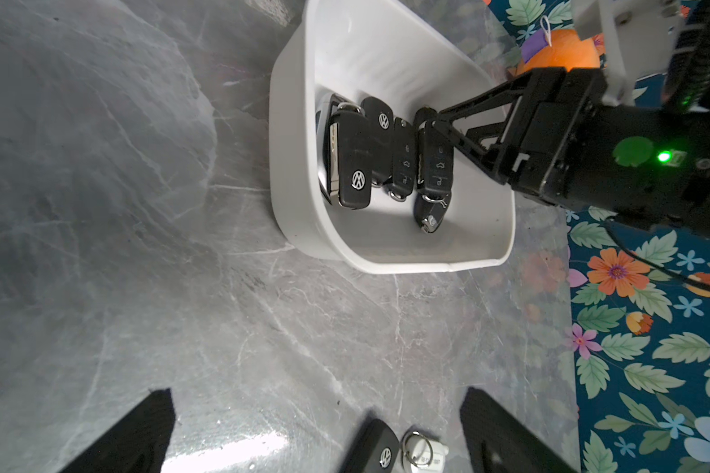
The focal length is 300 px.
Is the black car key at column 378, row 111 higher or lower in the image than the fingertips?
higher

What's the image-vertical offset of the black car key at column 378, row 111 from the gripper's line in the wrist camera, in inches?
up: 2.4 inches

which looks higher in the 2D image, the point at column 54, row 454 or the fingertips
the fingertips

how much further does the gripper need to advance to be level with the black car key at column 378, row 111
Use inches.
7.9 inches

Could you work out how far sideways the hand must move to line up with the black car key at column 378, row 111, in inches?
right: 1.7 inches

